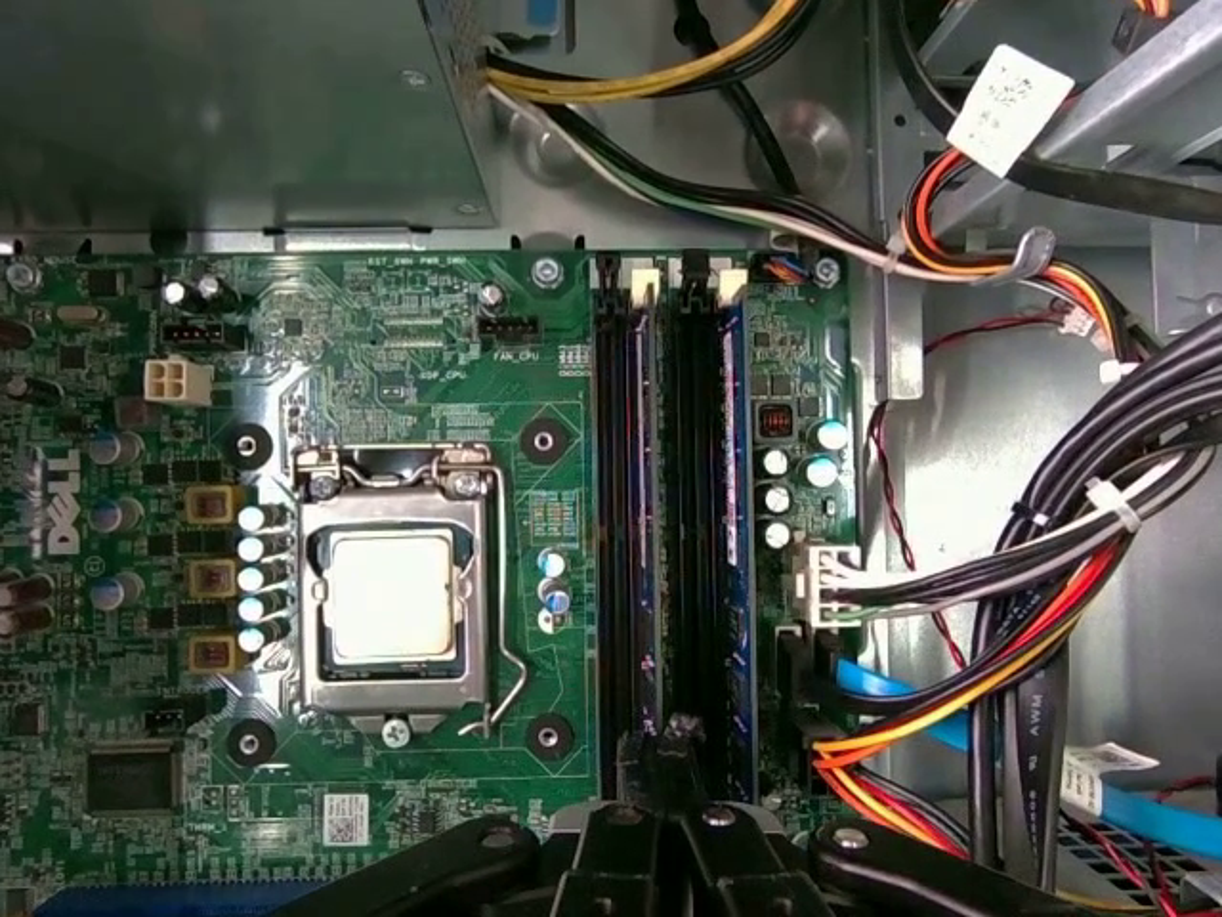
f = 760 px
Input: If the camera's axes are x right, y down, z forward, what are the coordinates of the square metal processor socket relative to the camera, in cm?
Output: (-5.4, 3.5, 18.6)
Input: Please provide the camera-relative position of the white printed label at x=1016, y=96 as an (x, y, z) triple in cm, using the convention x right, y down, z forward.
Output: (6.7, -6.1, 12.3)
